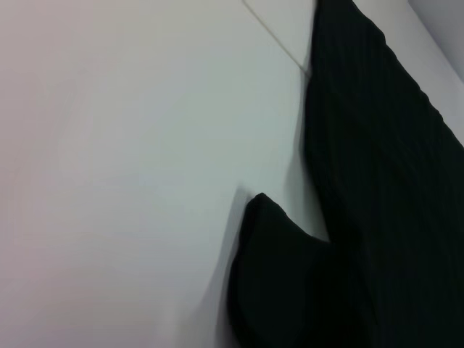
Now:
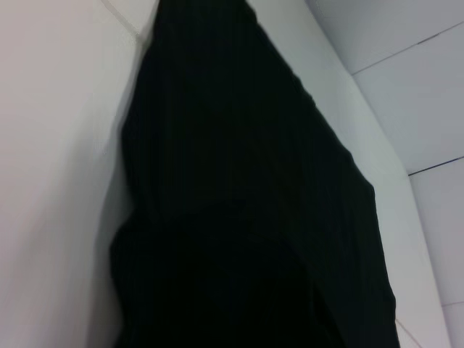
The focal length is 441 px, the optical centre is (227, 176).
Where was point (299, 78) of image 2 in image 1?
[425, 94]
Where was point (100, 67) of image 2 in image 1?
[281, 94]
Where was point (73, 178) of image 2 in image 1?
[278, 184]
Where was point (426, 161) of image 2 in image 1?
out of view
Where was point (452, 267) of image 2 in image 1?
out of view
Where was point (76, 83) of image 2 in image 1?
[268, 108]
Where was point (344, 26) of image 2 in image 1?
[462, 40]
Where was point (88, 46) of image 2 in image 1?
[271, 77]
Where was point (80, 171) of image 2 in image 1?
[281, 179]
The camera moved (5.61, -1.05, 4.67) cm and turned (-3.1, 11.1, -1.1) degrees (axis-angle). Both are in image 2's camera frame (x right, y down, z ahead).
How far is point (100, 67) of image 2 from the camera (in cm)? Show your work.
In image 1: (281, 94)
Lens distortion: small
Without the rotation = (281, 94) rotated by (3.1, -11.1, 1.1) degrees = (197, 70)
Disparity in x = 197 − 100 = 97 px
Pixels from centre = 197 − 227 = -30 px
Depth = (focal length × move right − pixels from centre × move ahead) ÷ disparity = (441 × 5.61 − (-30) × 4.67) ÷ 97 = (2474.01 − (-140.1)) ÷ 97 = 2614.11 ÷ 97 = 26.9 cm
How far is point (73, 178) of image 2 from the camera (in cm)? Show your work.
In image 1: (278, 184)
Lens distortion: small
Without the rotation = (278, 184) rotated by (3.1, -11.1, 1.1) degrees = (192, 160)
Disparity in x = 192 − 73 = 119 px
Pixels from centre = 192 − 227 = -35 px
Depth = (focal length × move right − pixels from centre × move ahead) ÷ disparity = (441 × 5.61 − (-35) × 4.67) ÷ 119 = (2474.01 − (-163.45)) ÷ 119 = 2637.46 ÷ 119 = 22.2 cm
